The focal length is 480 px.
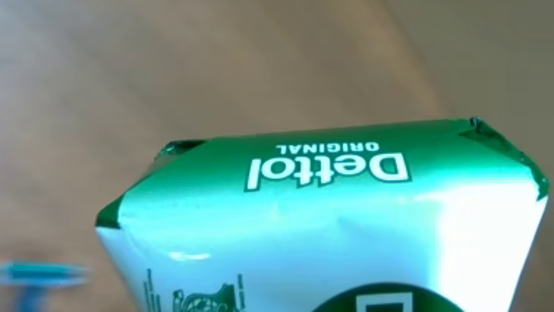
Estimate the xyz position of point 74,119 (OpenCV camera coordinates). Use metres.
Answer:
(-0.134, -0.025, 0.338)

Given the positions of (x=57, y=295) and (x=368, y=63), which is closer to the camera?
(x=57, y=295)

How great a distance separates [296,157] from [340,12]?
16.36 inches

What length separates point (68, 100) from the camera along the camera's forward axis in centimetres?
33.6

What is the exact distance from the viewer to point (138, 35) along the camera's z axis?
14.17 inches

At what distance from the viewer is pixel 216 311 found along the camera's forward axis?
0.201ft

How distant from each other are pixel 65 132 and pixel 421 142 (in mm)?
314

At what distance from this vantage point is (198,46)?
15.04 inches

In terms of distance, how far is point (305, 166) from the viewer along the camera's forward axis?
63mm

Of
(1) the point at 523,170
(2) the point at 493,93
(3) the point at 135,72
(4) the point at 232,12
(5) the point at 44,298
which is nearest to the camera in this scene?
(1) the point at 523,170

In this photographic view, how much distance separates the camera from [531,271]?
1.956 feet

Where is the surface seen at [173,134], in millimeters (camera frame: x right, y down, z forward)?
(-75, -17, 370)

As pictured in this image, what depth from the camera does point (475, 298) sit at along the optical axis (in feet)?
0.19

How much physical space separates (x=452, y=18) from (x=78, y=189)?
0.34 metres

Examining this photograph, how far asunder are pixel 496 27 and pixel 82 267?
1.242 ft

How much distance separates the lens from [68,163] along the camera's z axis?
33.5 cm

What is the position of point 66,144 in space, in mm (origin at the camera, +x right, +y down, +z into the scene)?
(-137, -8, 335)

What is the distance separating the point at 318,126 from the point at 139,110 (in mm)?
156

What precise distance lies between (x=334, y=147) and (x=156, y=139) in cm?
31.2

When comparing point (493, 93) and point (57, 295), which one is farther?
point (493, 93)

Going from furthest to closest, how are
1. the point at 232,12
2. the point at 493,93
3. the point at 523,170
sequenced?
the point at 493,93
the point at 232,12
the point at 523,170

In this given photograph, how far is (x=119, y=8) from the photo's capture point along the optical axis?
0.35m

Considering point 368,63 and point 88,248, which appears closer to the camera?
point 88,248
